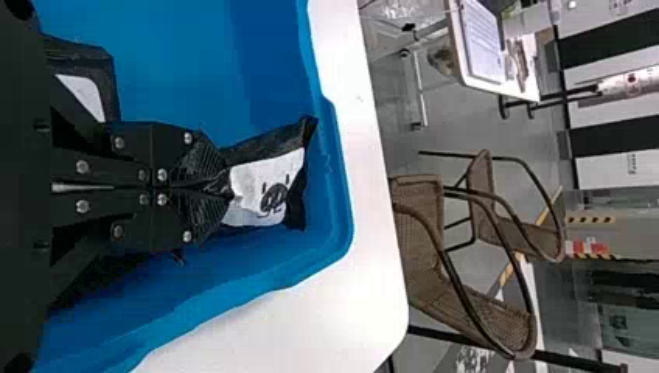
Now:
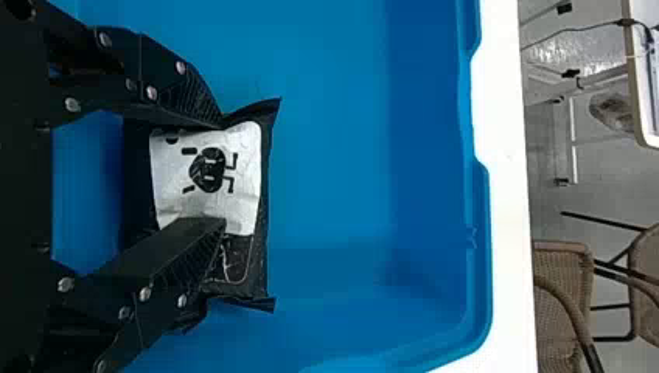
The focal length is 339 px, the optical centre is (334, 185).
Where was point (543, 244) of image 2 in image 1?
[406, 179]
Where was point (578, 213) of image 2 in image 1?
[430, 151]
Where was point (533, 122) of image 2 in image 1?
[390, 75]
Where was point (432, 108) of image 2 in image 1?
[280, 52]
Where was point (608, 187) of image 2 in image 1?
[449, 126]
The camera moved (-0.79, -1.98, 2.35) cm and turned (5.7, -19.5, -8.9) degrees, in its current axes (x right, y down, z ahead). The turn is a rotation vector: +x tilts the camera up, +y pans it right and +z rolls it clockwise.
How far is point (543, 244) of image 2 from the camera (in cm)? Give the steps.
Same point in image 1: (406, 179)
Lens distortion: small
Without the rotation = (406, 179) rotated by (-5.7, 19.5, 8.9) degrees = (539, 238)
Parallax in y = 238 − 244 = -6 px, too small to triangulate
Estimated depth ≈ 93.4 cm
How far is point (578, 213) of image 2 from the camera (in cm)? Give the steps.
Same point in image 1: (430, 151)
Lens distortion: small
Without the rotation = (430, 151) rotated by (-5.7, 19.5, 8.9) degrees = (576, 210)
Parallax in y = 210 − 213 = -3 px, too small to triangulate
Estimated depth ≈ 182.0 cm
